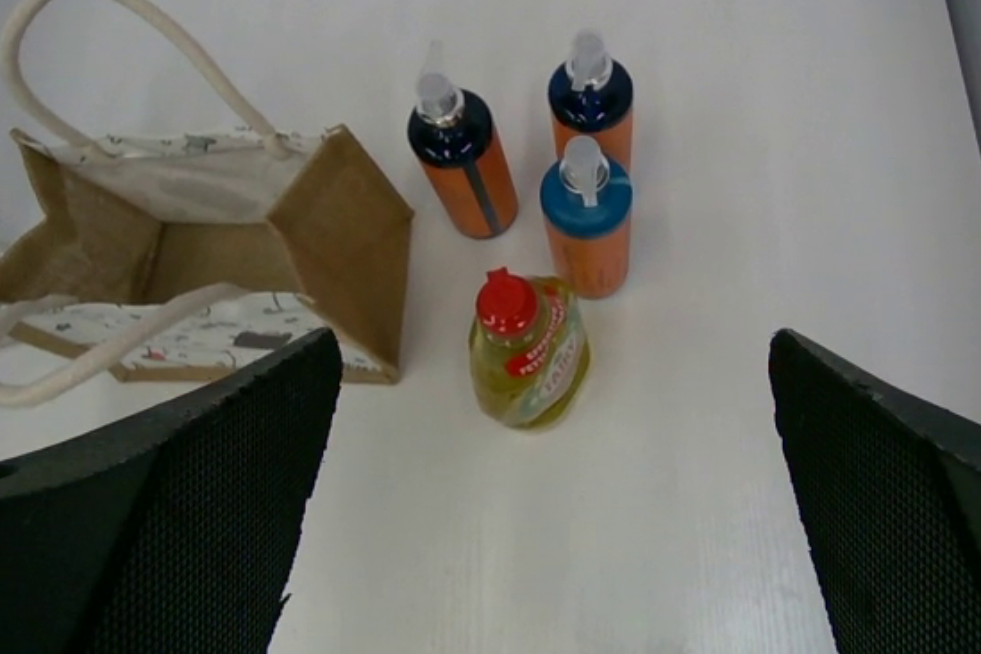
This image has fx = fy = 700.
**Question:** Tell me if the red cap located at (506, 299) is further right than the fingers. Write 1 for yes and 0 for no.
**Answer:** 0

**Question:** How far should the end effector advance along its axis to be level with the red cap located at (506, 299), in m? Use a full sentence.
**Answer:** Along the gripper's pointing direction, the red cap located at (506, 299) lies ahead of the fingertips by 0.110 m.

